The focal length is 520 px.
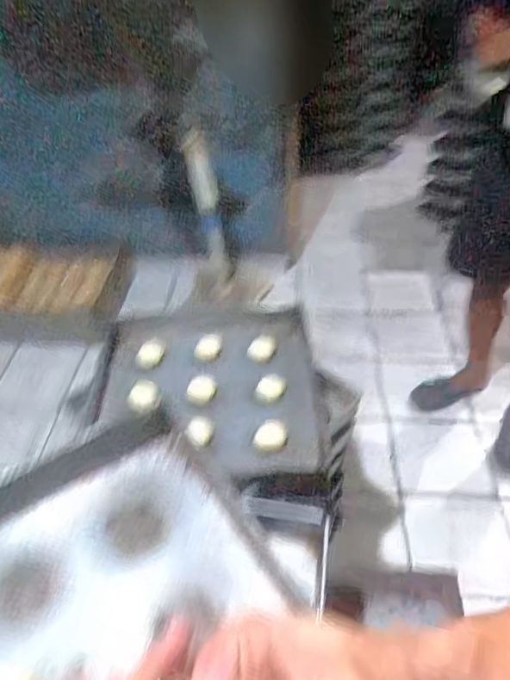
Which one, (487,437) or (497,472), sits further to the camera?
(487,437)

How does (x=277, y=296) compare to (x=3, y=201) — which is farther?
(x=277, y=296)

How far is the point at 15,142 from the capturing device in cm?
191.2

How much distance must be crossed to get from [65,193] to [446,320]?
5.062 feet

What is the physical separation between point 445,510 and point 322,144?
1489 mm

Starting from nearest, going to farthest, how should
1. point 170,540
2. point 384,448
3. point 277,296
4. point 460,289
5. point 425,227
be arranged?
point 170,540
point 384,448
point 460,289
point 425,227
point 277,296

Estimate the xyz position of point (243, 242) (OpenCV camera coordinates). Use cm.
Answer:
(-5.3, -45.0, 240.2)

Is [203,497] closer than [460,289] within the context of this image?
Yes

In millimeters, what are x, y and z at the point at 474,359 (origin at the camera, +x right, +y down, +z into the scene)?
(729, 64, 1736)

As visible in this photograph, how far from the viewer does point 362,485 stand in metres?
1.555

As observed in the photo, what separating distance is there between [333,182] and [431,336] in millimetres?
898

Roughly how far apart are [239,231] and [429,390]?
1.090m

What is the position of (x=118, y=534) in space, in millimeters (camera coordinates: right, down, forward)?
(-153, 219, 586)

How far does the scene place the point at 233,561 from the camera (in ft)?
1.820

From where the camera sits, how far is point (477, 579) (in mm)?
1444

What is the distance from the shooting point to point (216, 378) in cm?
112.3

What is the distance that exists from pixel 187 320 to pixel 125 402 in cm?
22.3

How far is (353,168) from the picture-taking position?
7.950 ft

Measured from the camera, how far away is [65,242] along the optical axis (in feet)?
7.330

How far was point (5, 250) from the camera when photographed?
2.071m

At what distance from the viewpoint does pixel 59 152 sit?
1866mm

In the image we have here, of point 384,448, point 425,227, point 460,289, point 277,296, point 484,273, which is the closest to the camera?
point 484,273

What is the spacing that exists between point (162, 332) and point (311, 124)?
119.3cm
